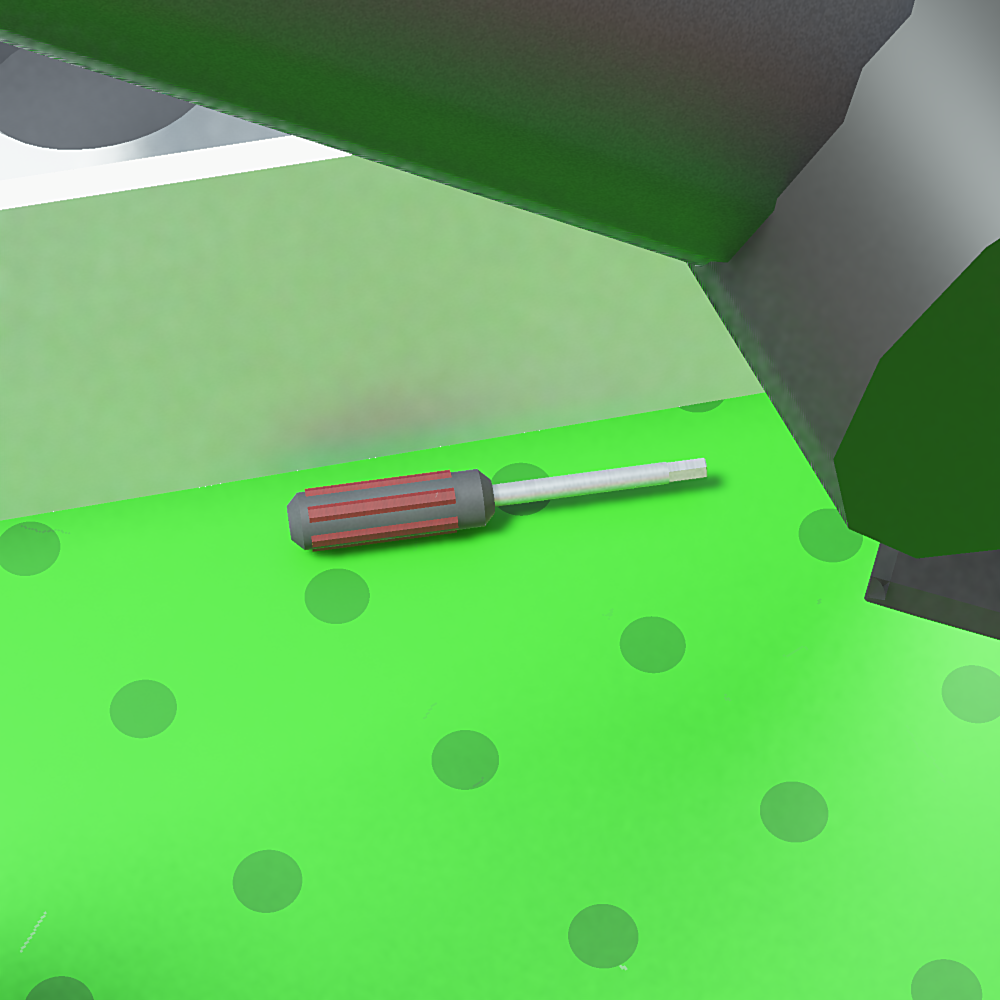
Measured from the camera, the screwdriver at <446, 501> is 707 mm away.
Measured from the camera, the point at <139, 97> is 719 mm away.
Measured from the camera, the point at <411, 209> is 652 mm away.
